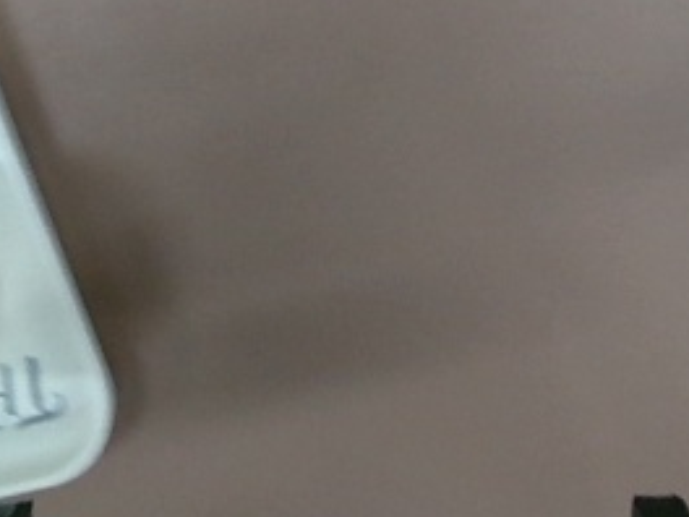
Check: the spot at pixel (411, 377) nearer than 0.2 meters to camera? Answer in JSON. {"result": false}
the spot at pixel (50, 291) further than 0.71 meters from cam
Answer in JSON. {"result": false}
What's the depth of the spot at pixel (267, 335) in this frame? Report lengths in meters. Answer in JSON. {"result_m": 0.344}
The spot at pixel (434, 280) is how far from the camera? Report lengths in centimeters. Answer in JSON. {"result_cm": 32.9}
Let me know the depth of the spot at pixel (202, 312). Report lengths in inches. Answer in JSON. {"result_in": 13.6}
